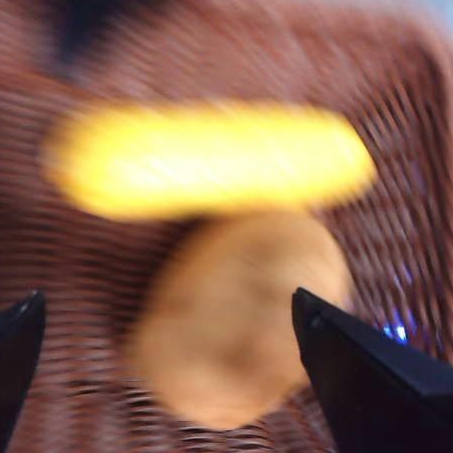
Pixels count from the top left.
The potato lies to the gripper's right.
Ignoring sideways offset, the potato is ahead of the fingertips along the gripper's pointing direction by 3.0 centimetres.
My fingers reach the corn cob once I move 1.4 centimetres to the right, 3.1 centimetres up and 5.0 centimetres forward.
